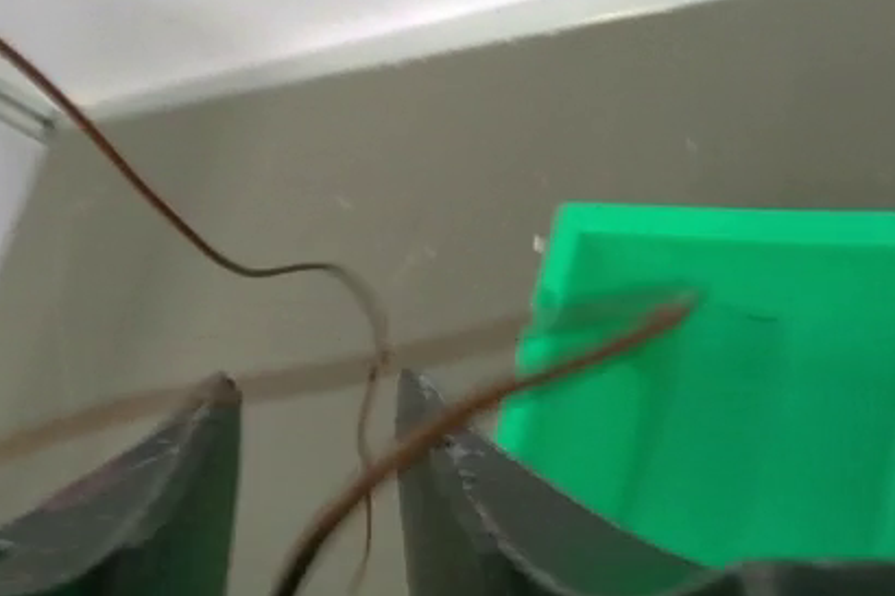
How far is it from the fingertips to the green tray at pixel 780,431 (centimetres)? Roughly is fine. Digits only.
21

